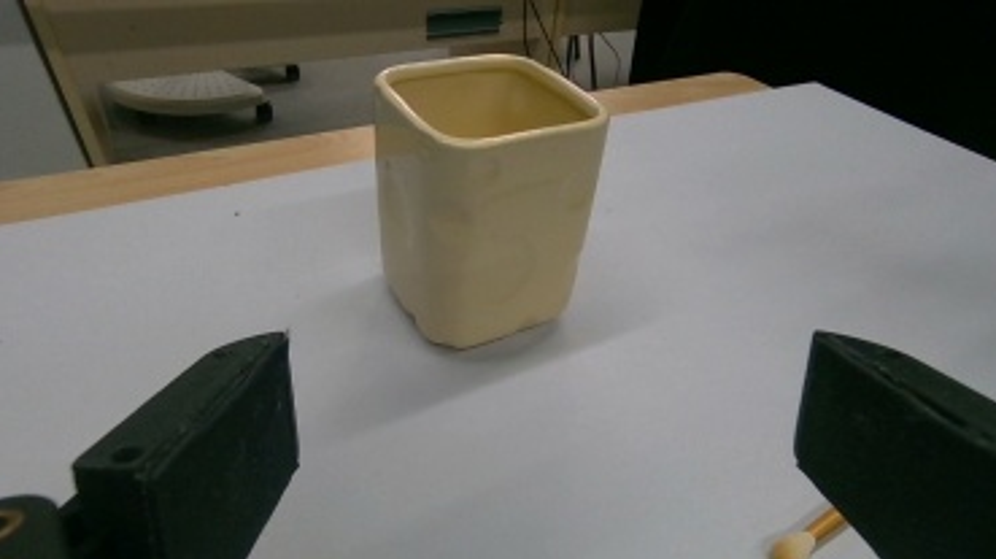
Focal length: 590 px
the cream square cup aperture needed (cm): 9.6
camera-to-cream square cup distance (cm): 21.5
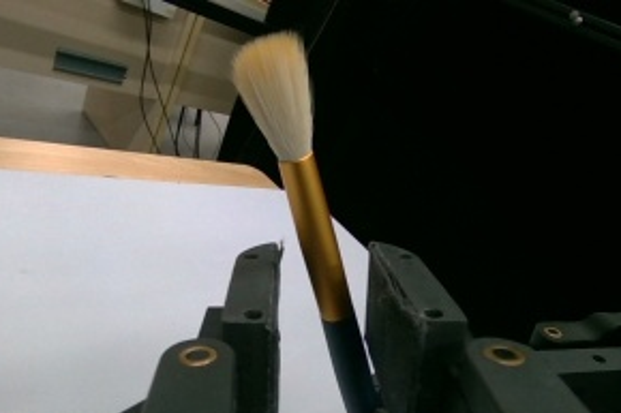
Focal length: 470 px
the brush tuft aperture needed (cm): 1.1
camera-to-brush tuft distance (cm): 7.3
